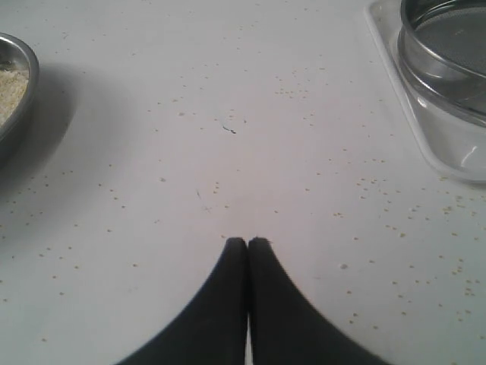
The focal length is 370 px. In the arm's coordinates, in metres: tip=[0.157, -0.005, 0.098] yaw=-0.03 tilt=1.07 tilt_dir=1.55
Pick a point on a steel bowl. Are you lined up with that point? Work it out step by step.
Steel bowl: pixel (17, 56)
Going straight down, the gripper lands at: (249, 360)
Error right in the image ≈ -0.220 m
Error up in the image ≈ 0.264 m
Image right, in the arm's axes = (cos(yaw), sin(yaw)) = (cos(-0.03), sin(-0.03)) = (1.000, -0.030)
Image up, in the arm's axes = (-sin(yaw), cos(yaw)) = (0.030, 1.000)
Move = error right × image right + error up × image up = -0.220 × (1.000, -0.030) + 0.264 × (0.030, 1.000) = (-0.212, 0.271) m
New position = tip + move = (0.157, -0.005) + (-0.212, 0.271) = (-0.055, 0.266) m
Distance to move = √((-0.212)² + 0.271²) = 0.344 m
Lined up (within 0.02 m)? 0.344 ≥ 0.02, so no
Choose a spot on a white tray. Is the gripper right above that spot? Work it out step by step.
White tray: pixel (451, 142)
Going straight down, the gripper lands at: (249, 360)
Error right in the image ≈ 0.161 m
Error up in the image ≈ 0.155 m
Image right, in the arm's axes = (cos(yaw), sin(yaw)) = (cos(-0.03), sin(-0.03)) = (1.000, -0.030)
Image up, in the arm's axes = (-sin(yaw), cos(yaw)) = (0.030, 1.000)
Move = error right × image right + error up × image up = 0.161 × (1.000, -0.030) + 0.155 × (0.030, 1.000) = (0.166, 0.150) m
New position = tip + move = (0.157, -0.005) + (0.166, 0.150) = (0.323, 0.145) m
Distance to move = √(0.166² + 0.150²) = 0.224 m
Lined up (within 0.02 m)? 0.224 ≥ 0.02, so no
